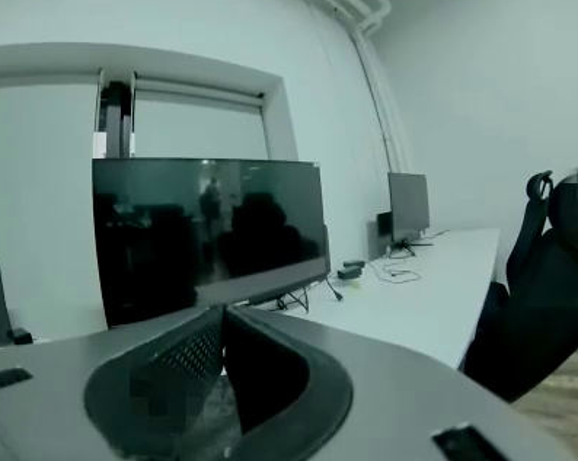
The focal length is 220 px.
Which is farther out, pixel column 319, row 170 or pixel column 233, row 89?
pixel column 233, row 89

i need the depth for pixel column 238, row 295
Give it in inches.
20.8 inches

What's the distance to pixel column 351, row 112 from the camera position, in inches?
56.1 inches

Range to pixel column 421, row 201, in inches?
56.8 inches

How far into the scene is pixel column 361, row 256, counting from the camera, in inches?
53.3 inches

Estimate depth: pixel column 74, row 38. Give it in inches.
13.9 inches

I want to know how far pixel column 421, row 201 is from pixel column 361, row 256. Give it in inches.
22.5 inches

